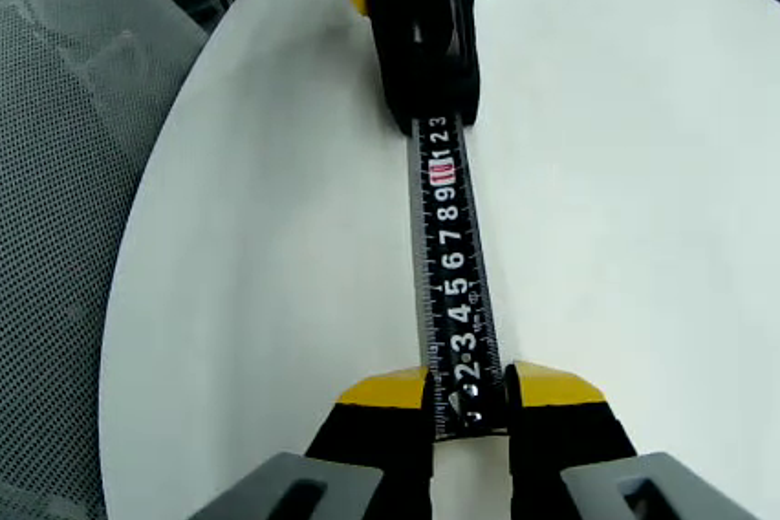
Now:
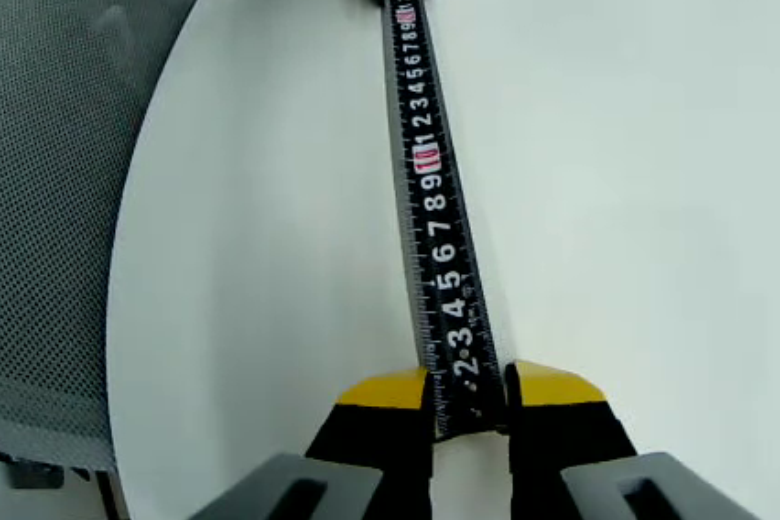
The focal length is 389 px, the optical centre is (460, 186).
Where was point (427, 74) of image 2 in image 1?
[469, 265]
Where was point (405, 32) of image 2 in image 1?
[440, 187]
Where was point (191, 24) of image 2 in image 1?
[182, 102]
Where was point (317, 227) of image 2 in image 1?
hidden
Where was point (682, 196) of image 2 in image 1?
[747, 418]
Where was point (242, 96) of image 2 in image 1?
[232, 237]
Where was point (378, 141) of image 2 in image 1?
[402, 352]
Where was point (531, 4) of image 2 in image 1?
[600, 141]
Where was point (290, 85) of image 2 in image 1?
[289, 237]
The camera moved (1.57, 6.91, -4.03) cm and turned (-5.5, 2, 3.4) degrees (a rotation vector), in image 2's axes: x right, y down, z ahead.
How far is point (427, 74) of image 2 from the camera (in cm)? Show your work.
Same point in image 1: (469, 265)
Lens distortion: small
Without the rotation = (469, 265) rotated by (5.5, -2, -3.4) degrees = (459, 226)
Shift in y = 226 - 74 = 152 px
Pixels from centre = 226 - 186 = 40 px
Depth = (focal length * move down - pixels from centre * move ahead) / shift = (389 * 6.91 - 40 * (-4.03)) / 152 = (2687.99 - (-161.2)) / 152 = 2849.19 / 152 = 18.7 cm
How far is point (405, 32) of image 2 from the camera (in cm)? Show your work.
Same point in image 1: (440, 187)
Lens distortion: too large to triangulate
Depth ≈ 19.6 cm
